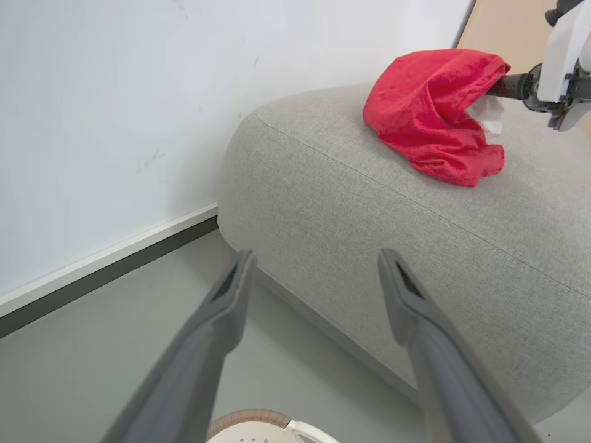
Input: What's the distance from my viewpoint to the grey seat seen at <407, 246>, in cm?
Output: Around 32.4 centimeters.
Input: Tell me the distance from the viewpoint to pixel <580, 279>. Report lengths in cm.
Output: Around 26.9 centimeters.
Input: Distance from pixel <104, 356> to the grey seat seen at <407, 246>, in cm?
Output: Around 46.1 centimeters.
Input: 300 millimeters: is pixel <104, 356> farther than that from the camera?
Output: Yes.
